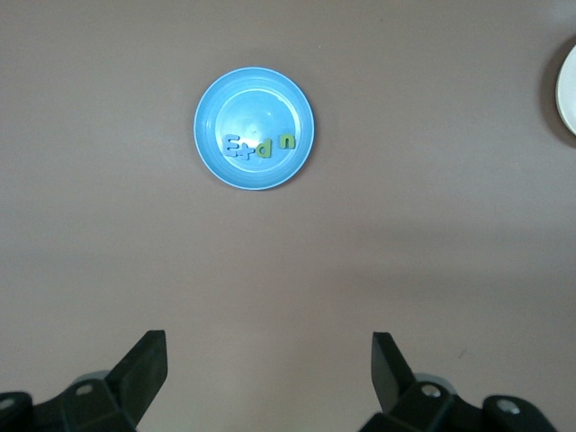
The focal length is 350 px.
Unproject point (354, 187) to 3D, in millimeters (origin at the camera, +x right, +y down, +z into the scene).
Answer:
(110, -56, 606)

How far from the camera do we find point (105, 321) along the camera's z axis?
2.113 feet

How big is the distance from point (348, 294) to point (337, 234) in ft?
0.366

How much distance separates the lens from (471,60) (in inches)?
22.78

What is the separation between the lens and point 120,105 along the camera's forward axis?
600mm

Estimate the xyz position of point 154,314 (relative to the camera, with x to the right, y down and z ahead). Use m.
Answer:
(-0.252, 0.175, 0.640)

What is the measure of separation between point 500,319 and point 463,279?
0.103 metres

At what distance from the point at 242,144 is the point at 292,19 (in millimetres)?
223

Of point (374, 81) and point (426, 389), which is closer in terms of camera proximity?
point (426, 389)

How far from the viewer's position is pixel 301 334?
63.7cm

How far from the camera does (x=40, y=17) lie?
0.587m

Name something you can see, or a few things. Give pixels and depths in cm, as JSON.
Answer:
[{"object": "glossy blue plate", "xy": [254, 100], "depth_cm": 58.9}]

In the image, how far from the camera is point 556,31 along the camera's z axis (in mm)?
571

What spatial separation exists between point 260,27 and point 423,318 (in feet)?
1.904

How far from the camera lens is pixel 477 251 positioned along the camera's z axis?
61.3cm

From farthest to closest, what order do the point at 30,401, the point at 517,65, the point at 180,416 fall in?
the point at 180,416 → the point at 517,65 → the point at 30,401

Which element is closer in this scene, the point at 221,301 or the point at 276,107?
the point at 276,107

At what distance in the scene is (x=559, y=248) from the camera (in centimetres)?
61.0
